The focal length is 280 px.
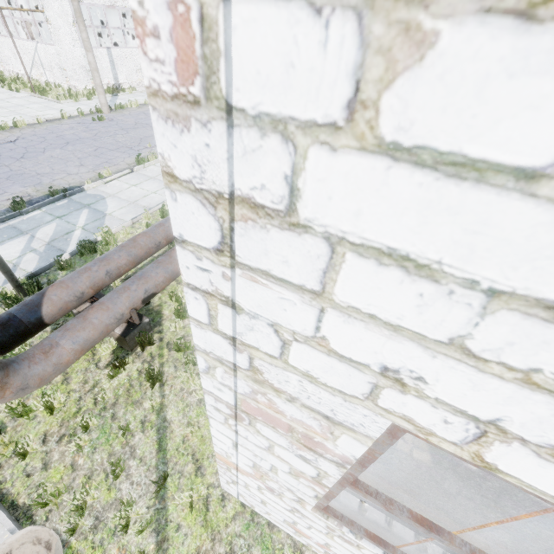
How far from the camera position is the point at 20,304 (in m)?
4.69

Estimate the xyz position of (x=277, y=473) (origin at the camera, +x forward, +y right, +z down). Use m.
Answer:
(2.43, 0.00, 1.73)

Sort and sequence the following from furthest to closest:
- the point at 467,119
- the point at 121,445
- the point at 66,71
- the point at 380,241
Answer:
the point at 66,71, the point at 121,445, the point at 380,241, the point at 467,119

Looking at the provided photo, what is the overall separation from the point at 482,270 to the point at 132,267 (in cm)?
662

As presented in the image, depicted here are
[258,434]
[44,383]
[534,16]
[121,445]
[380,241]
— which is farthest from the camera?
[121,445]

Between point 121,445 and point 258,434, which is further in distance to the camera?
point 121,445

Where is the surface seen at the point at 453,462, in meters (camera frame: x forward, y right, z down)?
(3.93, 2.50, 2.63)

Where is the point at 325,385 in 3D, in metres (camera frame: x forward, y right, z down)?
(1.28, 0.23, 0.50)

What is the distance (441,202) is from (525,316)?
0.37 metres

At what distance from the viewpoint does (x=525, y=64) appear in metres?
0.46

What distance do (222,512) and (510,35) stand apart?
5.22 m

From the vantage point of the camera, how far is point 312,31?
558 mm

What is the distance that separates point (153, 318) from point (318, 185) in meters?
6.39

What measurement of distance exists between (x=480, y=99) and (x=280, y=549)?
5.09 m

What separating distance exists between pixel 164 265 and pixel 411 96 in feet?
19.2

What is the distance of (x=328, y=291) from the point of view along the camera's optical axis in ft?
3.08

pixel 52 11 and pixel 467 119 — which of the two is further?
pixel 52 11

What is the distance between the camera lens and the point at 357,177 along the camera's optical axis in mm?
683

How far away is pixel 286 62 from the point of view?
2.00 feet

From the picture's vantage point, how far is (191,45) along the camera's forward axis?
2.23 ft

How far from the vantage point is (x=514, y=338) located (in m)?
0.74

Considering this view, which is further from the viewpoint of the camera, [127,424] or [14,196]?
[14,196]

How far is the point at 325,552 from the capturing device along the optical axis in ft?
11.3
